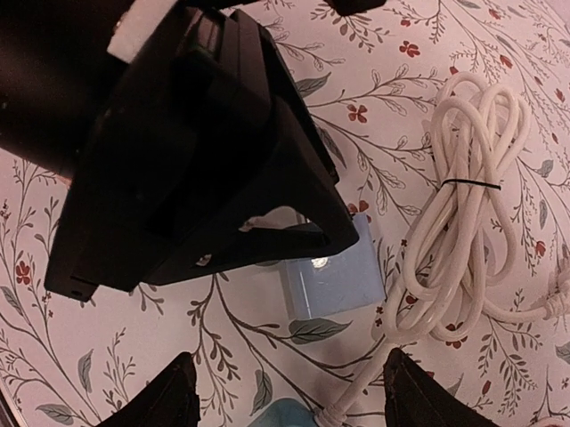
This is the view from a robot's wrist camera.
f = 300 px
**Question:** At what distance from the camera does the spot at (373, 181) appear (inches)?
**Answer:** Its depth is about 6.5 inches.

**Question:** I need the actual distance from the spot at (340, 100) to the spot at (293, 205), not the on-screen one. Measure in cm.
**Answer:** 12.6 centimetres or so.

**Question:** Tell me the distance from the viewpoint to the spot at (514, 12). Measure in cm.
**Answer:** Depth: 22.3 centimetres.

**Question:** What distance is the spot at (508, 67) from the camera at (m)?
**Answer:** 0.198 metres from the camera.

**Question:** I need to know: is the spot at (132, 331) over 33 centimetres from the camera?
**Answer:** No.

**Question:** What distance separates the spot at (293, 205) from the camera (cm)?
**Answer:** Around 7.5 centimetres.

